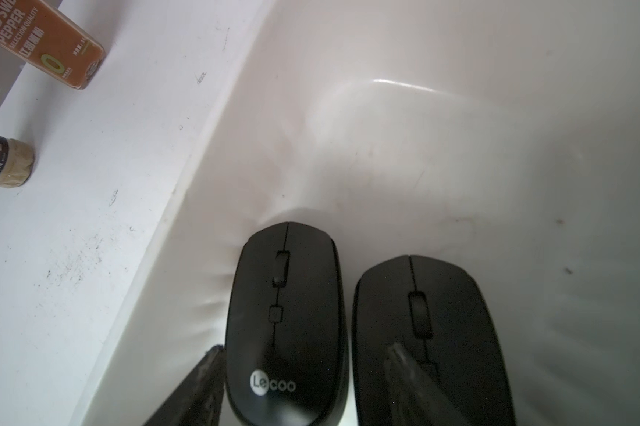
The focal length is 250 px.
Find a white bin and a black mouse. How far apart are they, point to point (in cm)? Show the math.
White bin: at (413, 133), depth ≈ 13.5 cm
Black mouse: at (286, 306), depth ≈ 11.4 cm
Gap in the image plane ≈ 10.6 cm
Depth gap = 13.5 - 11.4 = 2.1 cm
Total distance = sqrt(gap in the image plane^2 + depth gap^2) = sqrt(10.6^2 + 2.1^2) = 10.8 cm
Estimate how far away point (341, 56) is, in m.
0.132
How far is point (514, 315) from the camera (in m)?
0.110
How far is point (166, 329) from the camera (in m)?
0.111
